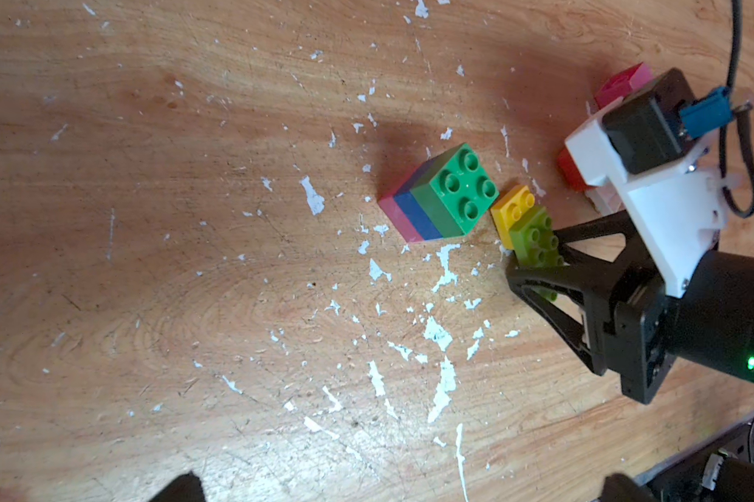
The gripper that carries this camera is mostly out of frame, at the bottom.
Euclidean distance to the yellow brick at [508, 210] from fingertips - 21 centimetres
